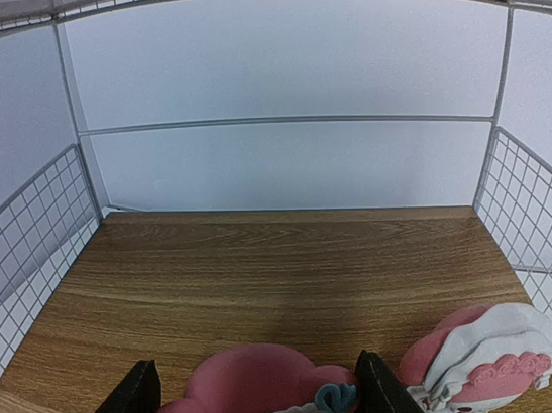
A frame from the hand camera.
In the photo, does the pink-and-white toy at pixel column 487, row 352 need to be moved right or left to come in line with the stationary gripper? -> Left
Horizontal position check: is the pink-and-white toy at pixel column 487, row 352 right or left of the pink toy at pixel column 252, row 392 in the image? -> Right
